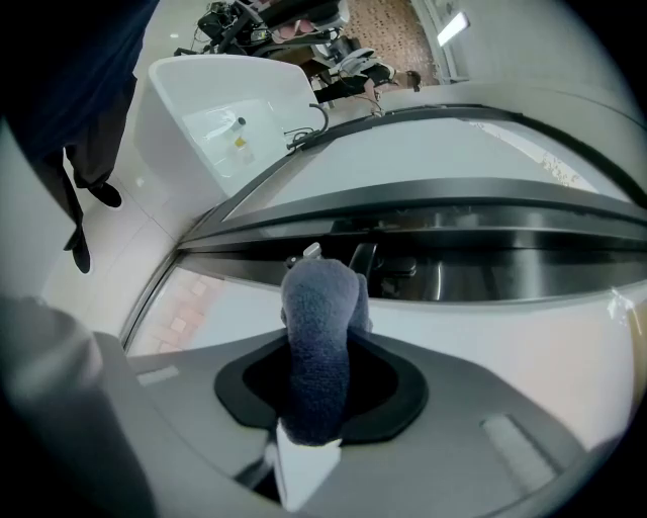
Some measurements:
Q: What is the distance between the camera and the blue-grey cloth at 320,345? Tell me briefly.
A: Estimated at 7.4 cm.
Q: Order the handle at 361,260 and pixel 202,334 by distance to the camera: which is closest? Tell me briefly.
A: That's the handle at 361,260.
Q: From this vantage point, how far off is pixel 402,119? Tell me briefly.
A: The depth is 111.5 cm.
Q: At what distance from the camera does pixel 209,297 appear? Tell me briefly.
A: Around 33.4 cm.
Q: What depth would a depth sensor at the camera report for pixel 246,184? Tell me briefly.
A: Roughly 66.7 cm from the viewpoint.
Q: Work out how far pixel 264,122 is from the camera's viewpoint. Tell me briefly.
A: 108.5 cm or so.
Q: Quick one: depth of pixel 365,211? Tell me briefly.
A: Close to 22.7 cm.
